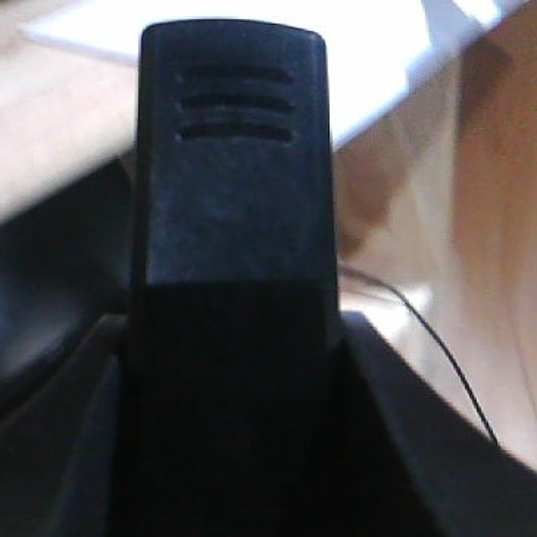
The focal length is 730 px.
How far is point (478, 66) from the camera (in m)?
0.67
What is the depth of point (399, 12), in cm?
41.0
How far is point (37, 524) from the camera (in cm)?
6.1
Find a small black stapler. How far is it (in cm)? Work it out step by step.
Location: (231, 183)
Endpoints: (132, 290), (337, 300)
Size in pixels = √((337 − 132)² + (300 − 290)²) = 205 px
Physical size ≈ 2.7 cm
Depth = focal length × physical size ÷ size in pixels = 730 × 2.7 ÷ 205 = 9.6 cm
